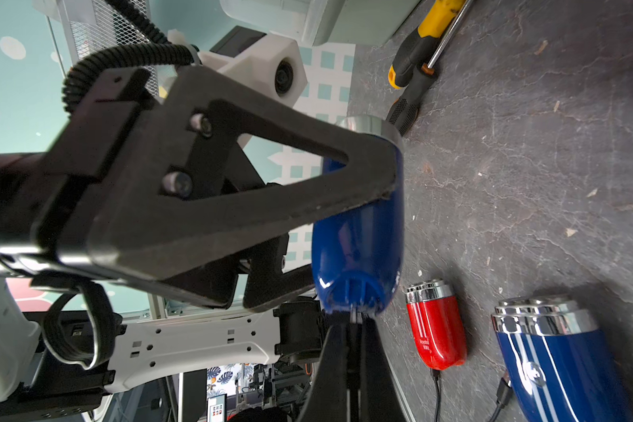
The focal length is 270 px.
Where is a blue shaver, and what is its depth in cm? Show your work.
Location: (557, 357)
Edges: (513, 388), (611, 355)
Apparent span = sqrt((611 - 513)^2 + (388 - 355)^2) = 103 px
Physical span: about 5.3 cm
Distance = focal length * physical span / apparent span = 270 * 5.3 / 103 = 13.9 cm
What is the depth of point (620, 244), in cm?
13.8
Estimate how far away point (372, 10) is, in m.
0.299
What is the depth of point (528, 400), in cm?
15.3
